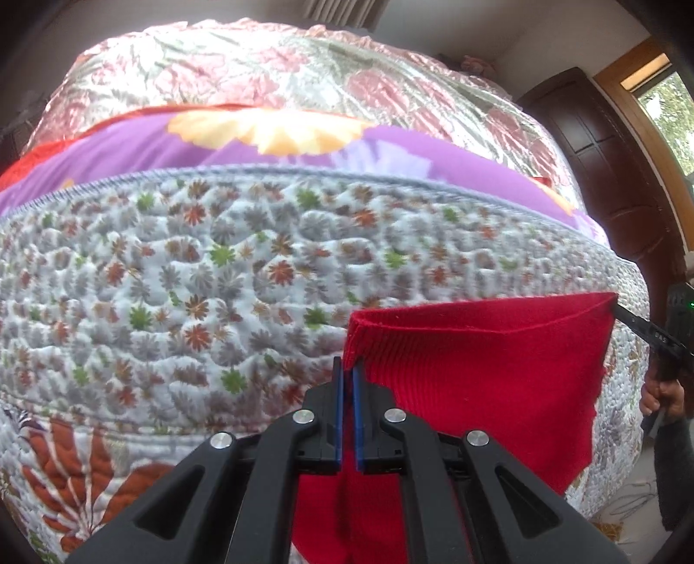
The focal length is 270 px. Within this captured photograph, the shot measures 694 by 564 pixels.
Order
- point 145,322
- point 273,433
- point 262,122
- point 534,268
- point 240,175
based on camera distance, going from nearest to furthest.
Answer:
point 273,433 → point 145,322 → point 240,175 → point 262,122 → point 534,268

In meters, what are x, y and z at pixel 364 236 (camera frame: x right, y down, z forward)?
(0.011, -0.034, 0.154)

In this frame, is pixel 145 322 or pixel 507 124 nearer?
pixel 145 322

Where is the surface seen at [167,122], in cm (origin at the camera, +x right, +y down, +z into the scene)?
(-14.7, -14.1, 14.5)

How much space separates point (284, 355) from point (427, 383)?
8.0cm

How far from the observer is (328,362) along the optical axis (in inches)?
5.78

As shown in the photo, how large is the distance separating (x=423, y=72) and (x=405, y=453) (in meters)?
1.090

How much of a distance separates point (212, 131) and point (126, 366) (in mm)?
166

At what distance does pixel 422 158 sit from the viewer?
0.184 meters

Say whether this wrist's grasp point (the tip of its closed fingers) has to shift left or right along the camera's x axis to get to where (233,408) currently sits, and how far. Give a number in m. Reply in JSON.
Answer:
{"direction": "left", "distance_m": 0.062}

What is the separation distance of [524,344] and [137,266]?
26.6 cm

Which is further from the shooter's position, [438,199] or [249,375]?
[438,199]

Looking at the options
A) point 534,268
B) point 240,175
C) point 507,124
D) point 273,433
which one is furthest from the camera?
point 507,124

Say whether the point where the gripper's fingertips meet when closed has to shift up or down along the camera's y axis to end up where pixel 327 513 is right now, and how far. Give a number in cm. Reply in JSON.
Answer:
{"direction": "down", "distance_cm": 9.7}

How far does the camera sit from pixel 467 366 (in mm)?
149

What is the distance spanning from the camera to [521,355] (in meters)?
0.170

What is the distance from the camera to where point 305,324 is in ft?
0.469

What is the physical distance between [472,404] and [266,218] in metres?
0.171

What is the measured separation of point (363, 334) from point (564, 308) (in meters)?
0.206

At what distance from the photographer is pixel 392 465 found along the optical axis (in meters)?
0.062

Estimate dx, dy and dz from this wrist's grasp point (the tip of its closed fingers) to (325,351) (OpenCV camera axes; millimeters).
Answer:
(-11, -2, 16)

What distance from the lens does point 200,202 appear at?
0.127m

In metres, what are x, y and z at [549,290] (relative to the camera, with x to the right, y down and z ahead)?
(0.207, -0.004, 0.213)

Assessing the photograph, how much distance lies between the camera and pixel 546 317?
18.2cm

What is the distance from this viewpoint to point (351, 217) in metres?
0.152

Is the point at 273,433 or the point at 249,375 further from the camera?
the point at 249,375

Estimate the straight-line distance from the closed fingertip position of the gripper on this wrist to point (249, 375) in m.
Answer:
0.053
